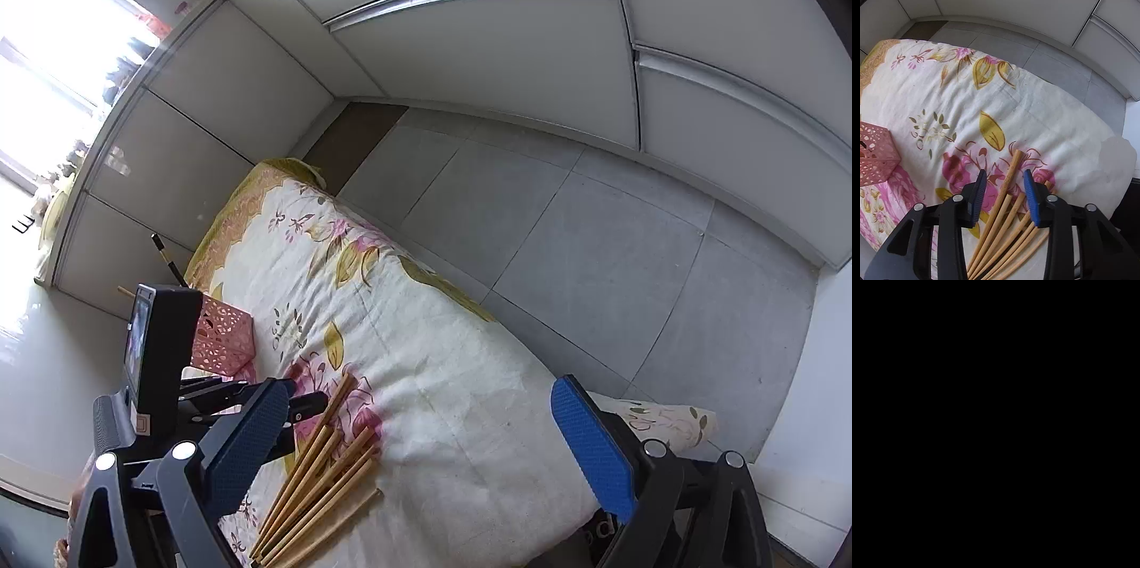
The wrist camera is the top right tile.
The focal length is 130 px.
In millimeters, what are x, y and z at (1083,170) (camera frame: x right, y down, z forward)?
(107, 40, 144)

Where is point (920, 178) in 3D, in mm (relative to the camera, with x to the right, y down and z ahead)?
(-113, 54, 159)

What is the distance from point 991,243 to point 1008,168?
0.11 meters

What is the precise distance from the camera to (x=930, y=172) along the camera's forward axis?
6.23 inches

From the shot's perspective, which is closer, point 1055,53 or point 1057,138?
point 1057,138

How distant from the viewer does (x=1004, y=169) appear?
153 mm

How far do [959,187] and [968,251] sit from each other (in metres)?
0.11

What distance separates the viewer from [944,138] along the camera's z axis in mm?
160

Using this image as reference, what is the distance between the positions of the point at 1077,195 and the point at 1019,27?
66.2 centimetres

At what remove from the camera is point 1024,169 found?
0.494ft

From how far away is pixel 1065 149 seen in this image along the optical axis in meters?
0.15

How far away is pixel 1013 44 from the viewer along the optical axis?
19.94 inches

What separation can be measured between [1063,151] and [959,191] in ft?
0.46

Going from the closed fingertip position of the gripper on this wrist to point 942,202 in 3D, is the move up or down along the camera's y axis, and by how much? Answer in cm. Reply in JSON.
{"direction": "down", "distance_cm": 4.9}

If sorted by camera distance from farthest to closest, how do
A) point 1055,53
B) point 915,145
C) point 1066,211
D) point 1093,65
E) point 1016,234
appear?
point 1055,53 > point 1093,65 > point 915,145 > point 1016,234 > point 1066,211

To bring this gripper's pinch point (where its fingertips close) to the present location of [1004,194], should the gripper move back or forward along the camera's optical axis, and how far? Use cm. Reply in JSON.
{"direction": "forward", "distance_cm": 2.0}

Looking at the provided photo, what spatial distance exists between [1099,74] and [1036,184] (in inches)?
27.27

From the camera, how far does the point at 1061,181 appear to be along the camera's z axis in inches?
5.77

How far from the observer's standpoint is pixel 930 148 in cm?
16.1

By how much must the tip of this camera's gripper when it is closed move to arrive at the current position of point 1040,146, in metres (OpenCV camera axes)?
(0.042, -0.027, 0.021)

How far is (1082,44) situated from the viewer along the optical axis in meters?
0.35

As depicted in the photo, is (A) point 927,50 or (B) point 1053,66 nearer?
(A) point 927,50

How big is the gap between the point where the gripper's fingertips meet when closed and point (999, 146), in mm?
39

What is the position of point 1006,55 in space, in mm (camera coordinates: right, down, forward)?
(26, -374, 502)

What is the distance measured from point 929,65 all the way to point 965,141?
0.484 ft

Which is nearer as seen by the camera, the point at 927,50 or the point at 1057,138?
the point at 1057,138

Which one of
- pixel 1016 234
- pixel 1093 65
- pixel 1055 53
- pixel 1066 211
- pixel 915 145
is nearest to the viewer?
pixel 1066 211
